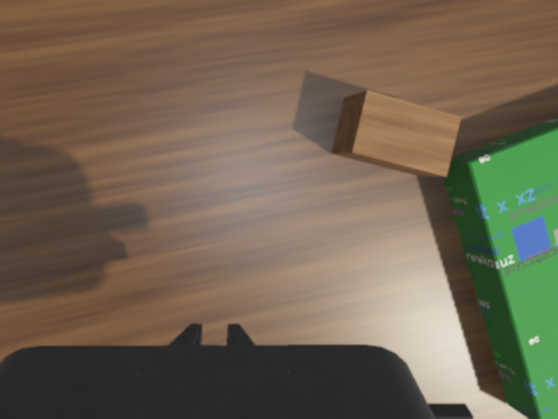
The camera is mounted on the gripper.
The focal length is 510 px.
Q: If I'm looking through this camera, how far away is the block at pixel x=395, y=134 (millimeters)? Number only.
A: 208
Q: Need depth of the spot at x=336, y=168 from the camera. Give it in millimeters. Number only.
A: 228
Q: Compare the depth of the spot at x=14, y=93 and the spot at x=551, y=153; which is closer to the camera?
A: spot at x=14, y=93
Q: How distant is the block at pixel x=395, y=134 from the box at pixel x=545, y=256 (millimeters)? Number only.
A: 90
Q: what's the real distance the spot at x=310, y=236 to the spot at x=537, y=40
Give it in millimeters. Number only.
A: 143
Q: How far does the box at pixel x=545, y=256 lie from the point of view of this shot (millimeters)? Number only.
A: 231
